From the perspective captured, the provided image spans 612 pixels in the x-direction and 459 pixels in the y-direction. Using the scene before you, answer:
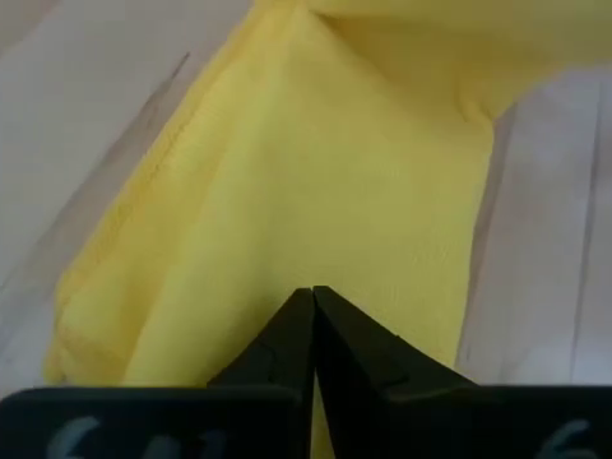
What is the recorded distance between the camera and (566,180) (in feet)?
0.629

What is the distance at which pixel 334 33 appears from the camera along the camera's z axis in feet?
0.480

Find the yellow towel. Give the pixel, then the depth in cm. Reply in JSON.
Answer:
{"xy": [321, 230], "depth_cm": 12.9}

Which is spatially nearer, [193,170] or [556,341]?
[193,170]

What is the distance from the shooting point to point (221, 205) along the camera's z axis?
114 millimetres

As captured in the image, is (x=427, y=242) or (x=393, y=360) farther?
(x=427, y=242)

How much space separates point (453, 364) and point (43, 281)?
123mm

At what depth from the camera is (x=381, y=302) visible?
0.425 feet

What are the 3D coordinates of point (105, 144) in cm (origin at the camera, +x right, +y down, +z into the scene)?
(-6.2, -2.6, 12.2)

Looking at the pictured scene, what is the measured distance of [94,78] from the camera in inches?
5.05

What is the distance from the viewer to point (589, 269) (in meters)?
0.176

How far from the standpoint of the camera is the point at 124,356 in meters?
0.096

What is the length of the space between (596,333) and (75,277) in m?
0.182

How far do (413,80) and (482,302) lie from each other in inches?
3.31

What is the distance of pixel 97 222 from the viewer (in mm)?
113

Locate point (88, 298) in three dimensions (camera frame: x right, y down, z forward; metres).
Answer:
(-0.055, 0.017, 0.099)

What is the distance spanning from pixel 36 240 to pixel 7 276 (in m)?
0.012

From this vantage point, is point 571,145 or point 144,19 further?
point 571,145
